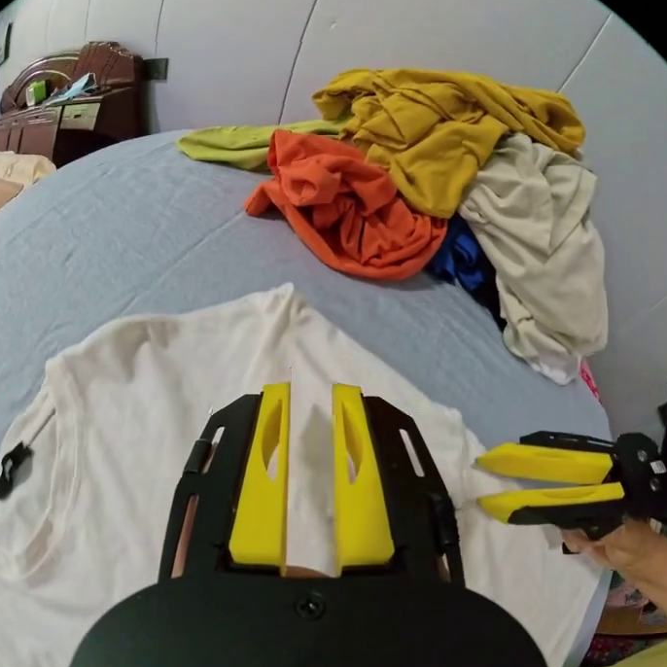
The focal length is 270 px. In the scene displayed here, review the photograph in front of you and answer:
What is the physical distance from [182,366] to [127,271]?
0.632 ft

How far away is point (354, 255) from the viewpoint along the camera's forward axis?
1.465 ft

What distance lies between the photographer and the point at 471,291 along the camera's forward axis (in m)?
0.55

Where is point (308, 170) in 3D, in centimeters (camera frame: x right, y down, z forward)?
(-3.0, -22.7, 35.2)

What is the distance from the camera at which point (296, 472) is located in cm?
24.5

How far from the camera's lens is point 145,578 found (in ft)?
0.47

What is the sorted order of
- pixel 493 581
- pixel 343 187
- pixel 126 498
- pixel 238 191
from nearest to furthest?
pixel 126 498 → pixel 493 581 → pixel 343 187 → pixel 238 191

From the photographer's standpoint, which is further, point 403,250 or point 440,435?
point 403,250

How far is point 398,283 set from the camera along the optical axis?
0.48 metres

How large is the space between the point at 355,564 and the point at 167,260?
1.420 ft

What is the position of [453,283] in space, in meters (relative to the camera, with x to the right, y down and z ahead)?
(0.250, -0.112, 0.552)

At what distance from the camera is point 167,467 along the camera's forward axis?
0.691 feet

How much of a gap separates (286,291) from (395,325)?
0.586 feet

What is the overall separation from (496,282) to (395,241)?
0.21m

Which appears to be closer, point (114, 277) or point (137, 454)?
point (137, 454)

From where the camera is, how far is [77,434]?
19.0 centimetres

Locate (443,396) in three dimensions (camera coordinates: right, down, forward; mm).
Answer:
(163, 86, 379)

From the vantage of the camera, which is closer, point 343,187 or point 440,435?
point 440,435

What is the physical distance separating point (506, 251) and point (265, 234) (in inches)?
16.21

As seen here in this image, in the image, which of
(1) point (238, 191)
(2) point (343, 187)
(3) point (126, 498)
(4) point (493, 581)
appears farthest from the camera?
(1) point (238, 191)

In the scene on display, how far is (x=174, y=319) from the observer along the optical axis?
297mm

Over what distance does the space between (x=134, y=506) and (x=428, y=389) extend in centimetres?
38.8

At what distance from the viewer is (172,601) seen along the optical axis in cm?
3.1
